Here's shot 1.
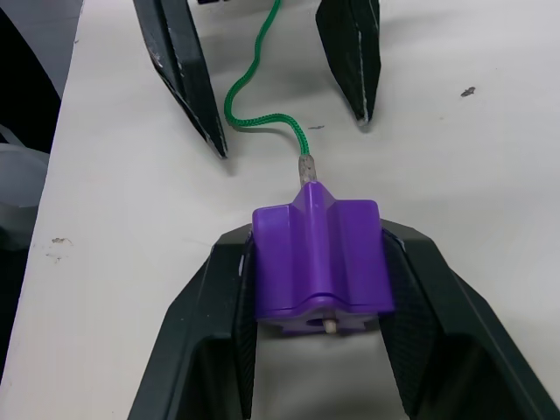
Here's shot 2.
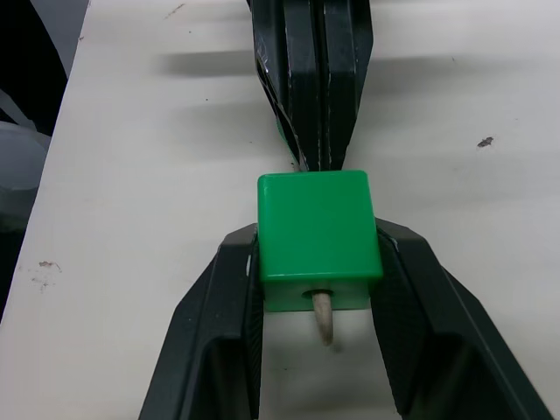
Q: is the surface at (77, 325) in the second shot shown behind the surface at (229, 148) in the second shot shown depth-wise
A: No.
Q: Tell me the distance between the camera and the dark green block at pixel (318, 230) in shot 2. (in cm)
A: About 7.9 cm.
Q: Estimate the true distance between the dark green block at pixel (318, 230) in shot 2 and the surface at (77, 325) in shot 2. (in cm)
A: About 7.3 cm.
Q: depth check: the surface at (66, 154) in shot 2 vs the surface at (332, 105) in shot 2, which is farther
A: The surface at (66, 154) in shot 2.
